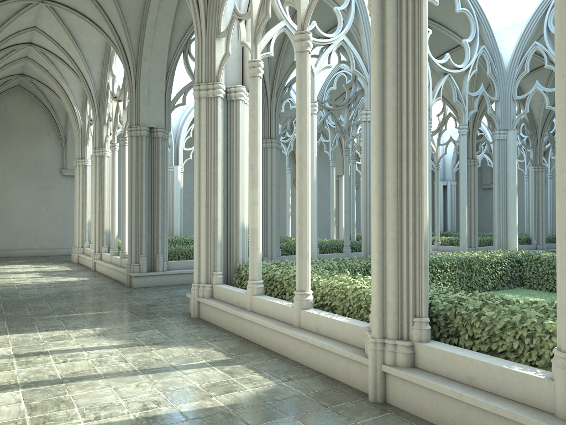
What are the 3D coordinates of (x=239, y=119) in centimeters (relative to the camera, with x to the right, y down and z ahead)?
(-77, -164, 867)

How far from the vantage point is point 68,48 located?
15.7 metres

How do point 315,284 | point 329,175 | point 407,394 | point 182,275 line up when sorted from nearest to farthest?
point 407,394
point 315,284
point 182,275
point 329,175

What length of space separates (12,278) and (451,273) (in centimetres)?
1195

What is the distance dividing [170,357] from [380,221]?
3.21 meters

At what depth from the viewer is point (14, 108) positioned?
22.3 m

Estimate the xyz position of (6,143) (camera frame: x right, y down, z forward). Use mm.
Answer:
(-12466, -3132, 22132)

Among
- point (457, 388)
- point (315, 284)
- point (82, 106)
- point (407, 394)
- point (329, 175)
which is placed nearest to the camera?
point (457, 388)

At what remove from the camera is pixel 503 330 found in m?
4.39

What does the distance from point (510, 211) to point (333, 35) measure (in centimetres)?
673

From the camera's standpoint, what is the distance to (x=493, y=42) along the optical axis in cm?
1272

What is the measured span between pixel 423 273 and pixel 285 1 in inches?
163

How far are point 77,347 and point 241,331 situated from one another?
2.22 m

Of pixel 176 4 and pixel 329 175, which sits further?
pixel 329 175

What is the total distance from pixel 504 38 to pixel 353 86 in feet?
15.6

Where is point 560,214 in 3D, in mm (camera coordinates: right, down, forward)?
(1905, 13, 3363)

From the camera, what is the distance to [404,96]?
4573 mm

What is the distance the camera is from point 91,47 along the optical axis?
1536 cm

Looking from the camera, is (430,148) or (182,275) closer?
(430,148)

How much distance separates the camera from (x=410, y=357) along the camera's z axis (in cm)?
446

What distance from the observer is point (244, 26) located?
25.4ft

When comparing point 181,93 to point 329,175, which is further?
point 329,175

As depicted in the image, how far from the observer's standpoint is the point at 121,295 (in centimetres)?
1102
